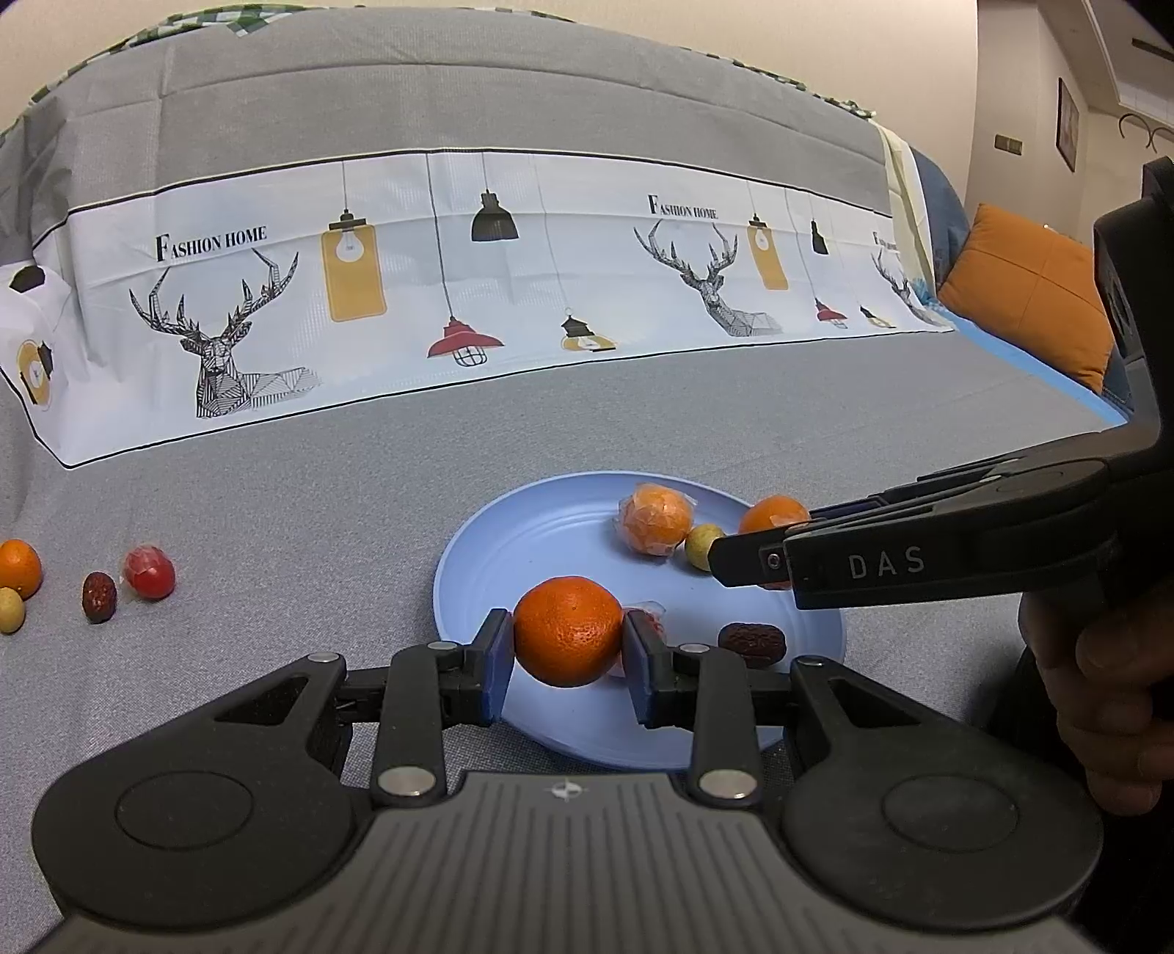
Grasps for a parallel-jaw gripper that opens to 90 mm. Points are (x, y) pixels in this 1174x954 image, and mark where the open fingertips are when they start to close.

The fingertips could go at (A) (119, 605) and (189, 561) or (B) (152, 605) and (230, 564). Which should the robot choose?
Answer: A

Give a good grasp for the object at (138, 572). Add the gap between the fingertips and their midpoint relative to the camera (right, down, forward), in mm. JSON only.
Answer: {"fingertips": [[126, 603], [181, 561]], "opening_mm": 45, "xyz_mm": [-240, 52, 242]}

